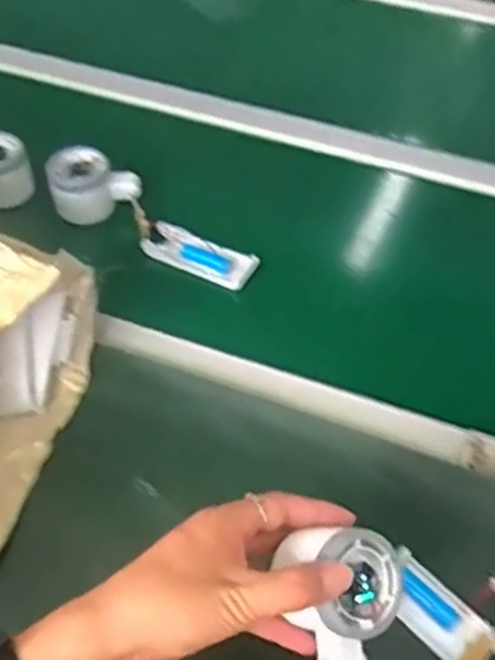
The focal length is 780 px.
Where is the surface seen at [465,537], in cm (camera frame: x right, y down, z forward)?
(16.9, 16.2, 60.2)

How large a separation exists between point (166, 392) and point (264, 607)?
26.6cm

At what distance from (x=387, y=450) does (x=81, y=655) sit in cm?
30.9

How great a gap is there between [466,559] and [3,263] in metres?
0.417

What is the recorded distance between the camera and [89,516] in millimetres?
566

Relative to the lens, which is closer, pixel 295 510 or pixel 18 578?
pixel 295 510

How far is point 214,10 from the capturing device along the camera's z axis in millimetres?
1295

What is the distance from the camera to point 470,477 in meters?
0.603

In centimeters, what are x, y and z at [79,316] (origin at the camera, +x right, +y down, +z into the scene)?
(-13.9, -1.1, 64.4)

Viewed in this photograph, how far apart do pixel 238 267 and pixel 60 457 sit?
0.258 metres

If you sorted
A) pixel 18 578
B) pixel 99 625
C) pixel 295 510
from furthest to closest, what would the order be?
pixel 18 578, pixel 295 510, pixel 99 625

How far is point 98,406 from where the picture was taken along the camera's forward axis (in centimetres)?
62.1

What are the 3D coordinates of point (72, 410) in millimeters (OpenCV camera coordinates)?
(-144, 67, 635)

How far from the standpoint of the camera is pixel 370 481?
0.602m

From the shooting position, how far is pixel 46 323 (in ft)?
2.055

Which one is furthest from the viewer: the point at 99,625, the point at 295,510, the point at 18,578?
the point at 18,578

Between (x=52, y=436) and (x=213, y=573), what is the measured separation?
0.275 metres

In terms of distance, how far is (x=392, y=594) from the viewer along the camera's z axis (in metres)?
0.425

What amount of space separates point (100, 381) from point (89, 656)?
30.5cm

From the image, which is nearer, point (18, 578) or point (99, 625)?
point (99, 625)

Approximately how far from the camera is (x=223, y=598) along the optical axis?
14.87 inches

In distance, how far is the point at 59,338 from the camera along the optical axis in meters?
0.633
